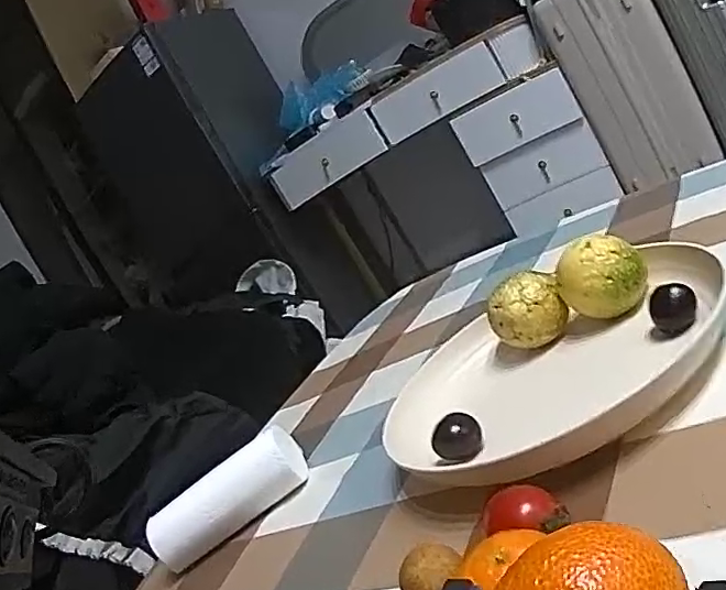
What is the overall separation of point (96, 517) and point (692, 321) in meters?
0.715

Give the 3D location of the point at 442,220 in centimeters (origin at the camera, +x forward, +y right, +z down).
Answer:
(252.2, 28.8, -27.6)

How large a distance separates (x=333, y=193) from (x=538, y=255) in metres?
1.784

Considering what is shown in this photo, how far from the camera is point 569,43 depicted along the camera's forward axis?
1630 millimetres

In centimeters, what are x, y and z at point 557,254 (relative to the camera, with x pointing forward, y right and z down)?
(56.0, 16.3, -3.6)

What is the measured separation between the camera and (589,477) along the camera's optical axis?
0.828 feet

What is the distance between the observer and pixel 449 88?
1842 mm

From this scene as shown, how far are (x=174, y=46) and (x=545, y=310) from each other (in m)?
2.178

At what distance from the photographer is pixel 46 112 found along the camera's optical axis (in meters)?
2.643

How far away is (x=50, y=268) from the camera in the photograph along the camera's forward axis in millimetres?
2973

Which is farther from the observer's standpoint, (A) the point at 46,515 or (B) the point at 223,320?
(B) the point at 223,320

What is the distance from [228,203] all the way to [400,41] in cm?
78.9

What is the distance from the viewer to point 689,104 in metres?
1.550

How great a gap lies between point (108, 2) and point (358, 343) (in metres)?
2.718

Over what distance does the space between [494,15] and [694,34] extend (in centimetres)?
54.7

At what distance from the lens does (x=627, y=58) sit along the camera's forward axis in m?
1.576

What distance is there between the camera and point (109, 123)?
93.56 inches

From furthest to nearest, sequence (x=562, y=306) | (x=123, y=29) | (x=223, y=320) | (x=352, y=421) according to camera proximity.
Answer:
(x=123, y=29) > (x=223, y=320) > (x=352, y=421) > (x=562, y=306)

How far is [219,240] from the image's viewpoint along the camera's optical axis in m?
2.373

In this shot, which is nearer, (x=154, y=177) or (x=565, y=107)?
(x=565, y=107)

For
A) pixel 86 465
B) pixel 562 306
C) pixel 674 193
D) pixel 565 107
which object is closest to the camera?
pixel 562 306

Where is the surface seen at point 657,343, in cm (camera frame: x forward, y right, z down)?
(30.8, 14.3, 2.2)

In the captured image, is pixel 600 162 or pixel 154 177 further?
pixel 154 177
